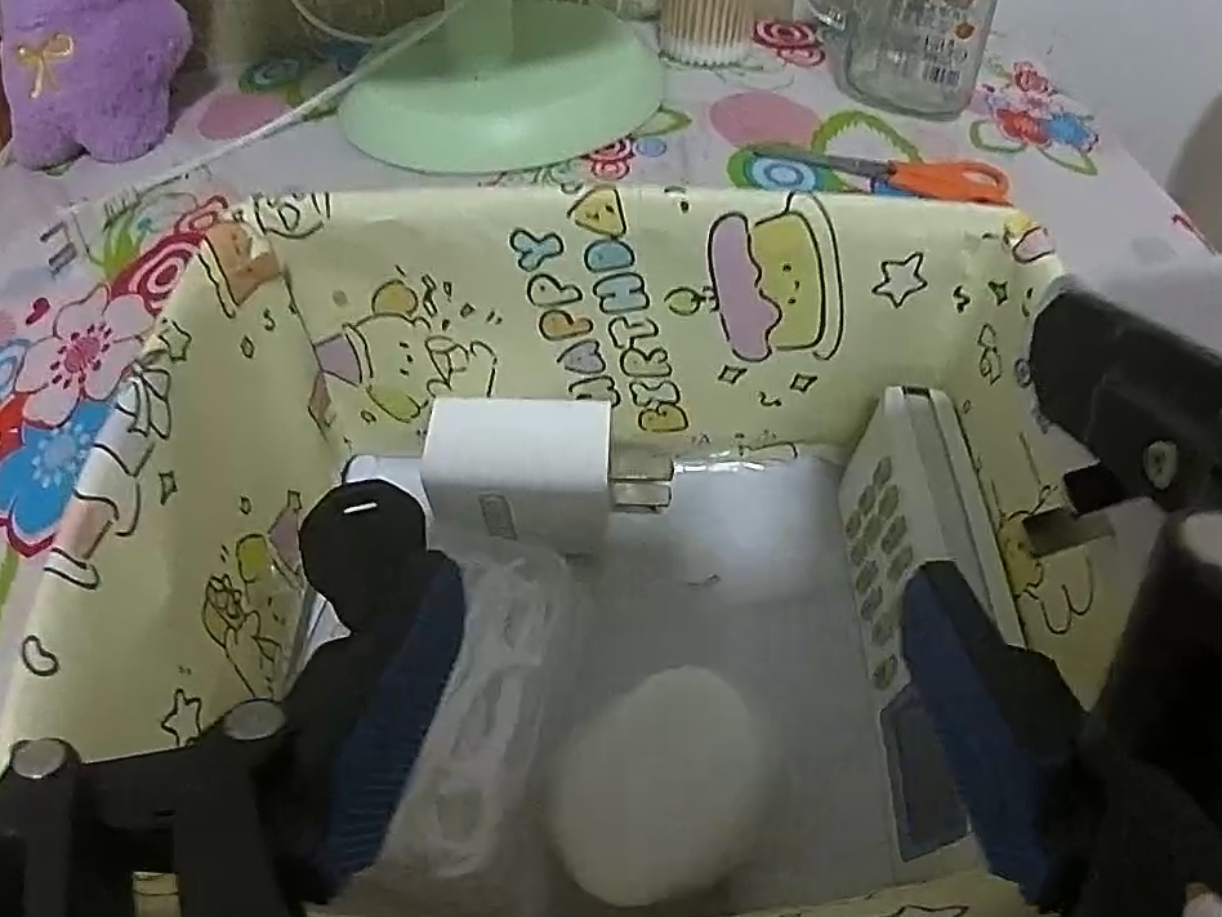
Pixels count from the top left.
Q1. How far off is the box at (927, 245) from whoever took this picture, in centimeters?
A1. 17.8 centimeters

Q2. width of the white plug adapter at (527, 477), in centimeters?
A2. 3.5 centimeters

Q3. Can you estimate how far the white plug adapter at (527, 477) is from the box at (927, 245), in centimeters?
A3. 10.8 centimeters

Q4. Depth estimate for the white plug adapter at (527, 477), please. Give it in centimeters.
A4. 18.1 centimeters

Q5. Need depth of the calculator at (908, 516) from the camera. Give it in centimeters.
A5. 17.5 centimeters

